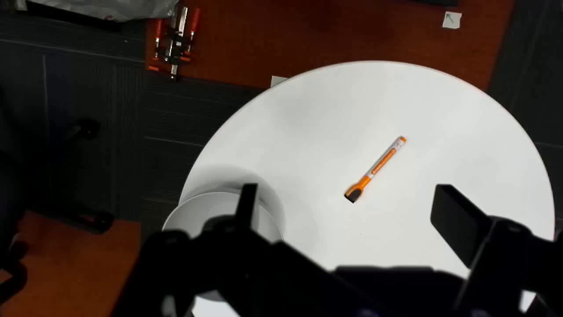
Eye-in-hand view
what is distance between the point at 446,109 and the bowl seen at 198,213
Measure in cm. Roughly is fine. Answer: about 38cm
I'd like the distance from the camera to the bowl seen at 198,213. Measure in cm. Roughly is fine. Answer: about 47cm
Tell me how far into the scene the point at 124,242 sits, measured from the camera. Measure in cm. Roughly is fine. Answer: about 133cm
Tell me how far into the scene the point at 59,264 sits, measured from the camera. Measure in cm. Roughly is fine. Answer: about 135cm
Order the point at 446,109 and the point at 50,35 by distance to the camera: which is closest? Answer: the point at 446,109
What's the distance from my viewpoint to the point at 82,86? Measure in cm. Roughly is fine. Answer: about 118cm
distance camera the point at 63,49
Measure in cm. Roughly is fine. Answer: about 114cm
